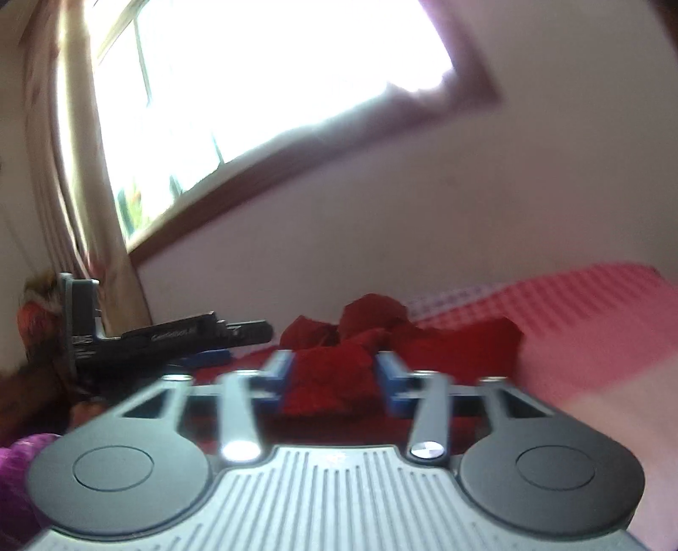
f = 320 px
> Judging by depth only, is the spot at pixel (305, 326) nearer to the viewer than the spot at pixel (171, 302)? True or false?
True.
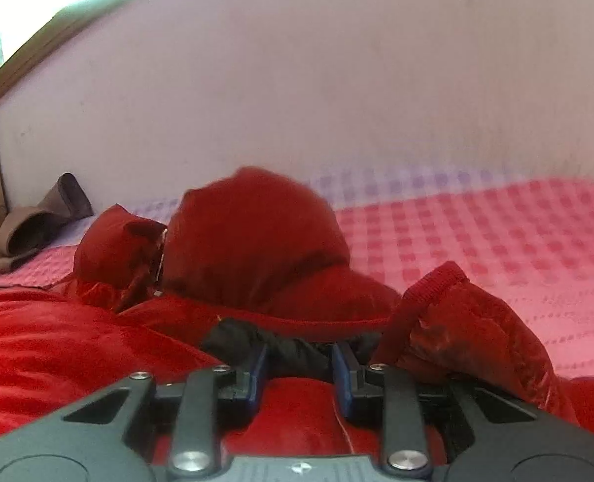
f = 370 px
> Judging by depth only, is the spot at pixel (505, 459) nearer to the viewer than the spot at pixel (62, 128)? True or false?
True.
